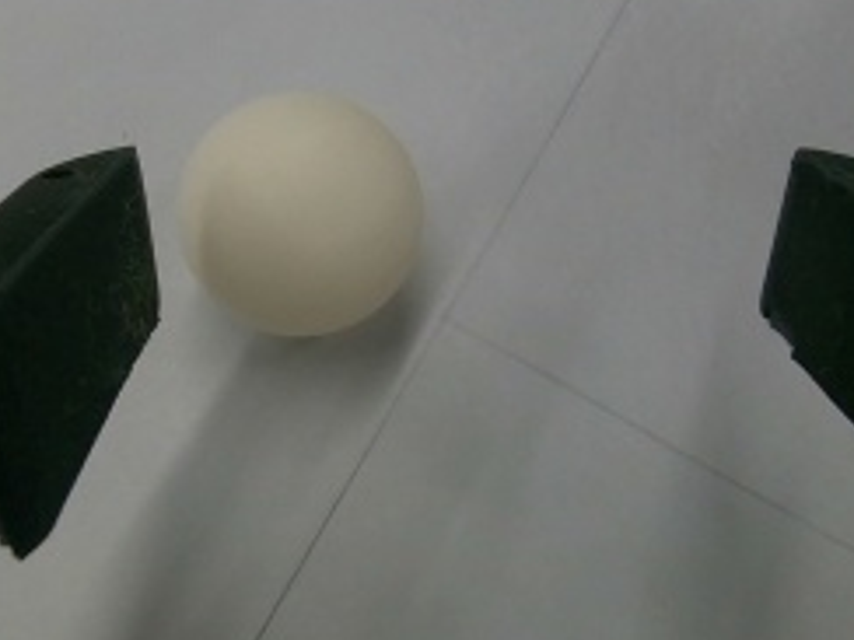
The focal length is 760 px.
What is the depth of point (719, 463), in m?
0.14
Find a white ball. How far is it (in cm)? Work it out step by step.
Position in the image: (302, 211)
Edge pixels: (276, 97), (330, 332)
Span in pixels = √((330 - 276)² + (332 - 97)²) = 241 px
Real span ≈ 3.7 cm
Depth = focal length · real span / span in pixels = 760 · 3.7 / 241 = 11.7 cm
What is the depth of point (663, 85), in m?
0.18
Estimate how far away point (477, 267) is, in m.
0.15
